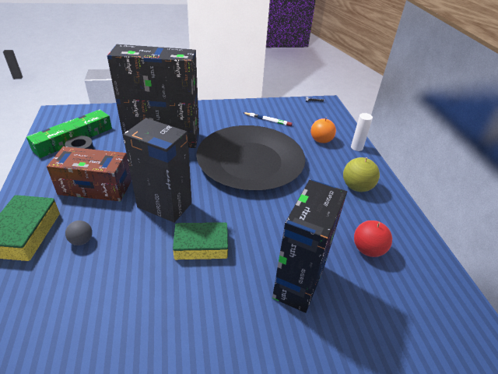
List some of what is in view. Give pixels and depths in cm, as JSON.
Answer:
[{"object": "plate", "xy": [250, 157], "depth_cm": 86.7}]

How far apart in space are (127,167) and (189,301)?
318mm

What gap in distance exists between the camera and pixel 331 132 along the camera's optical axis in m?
0.900

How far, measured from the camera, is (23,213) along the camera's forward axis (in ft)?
2.130

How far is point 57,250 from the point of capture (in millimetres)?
642

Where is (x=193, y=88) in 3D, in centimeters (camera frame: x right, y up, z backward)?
(-11.9, 21.0, -79.7)

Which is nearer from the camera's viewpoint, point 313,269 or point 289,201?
point 313,269

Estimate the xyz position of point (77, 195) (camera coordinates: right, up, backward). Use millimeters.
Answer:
(-340, -16, -739)

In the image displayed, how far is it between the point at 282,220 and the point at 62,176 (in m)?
0.428

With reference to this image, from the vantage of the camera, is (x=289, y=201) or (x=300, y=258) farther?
(x=289, y=201)

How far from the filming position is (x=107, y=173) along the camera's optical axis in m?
0.694

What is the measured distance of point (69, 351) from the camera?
51.4cm

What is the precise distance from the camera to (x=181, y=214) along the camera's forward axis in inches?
28.40

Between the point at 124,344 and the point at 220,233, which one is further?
the point at 220,233

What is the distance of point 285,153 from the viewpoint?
880 millimetres

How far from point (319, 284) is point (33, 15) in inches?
192.78

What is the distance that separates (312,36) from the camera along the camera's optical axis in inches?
166.47

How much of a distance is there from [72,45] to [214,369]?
3920mm
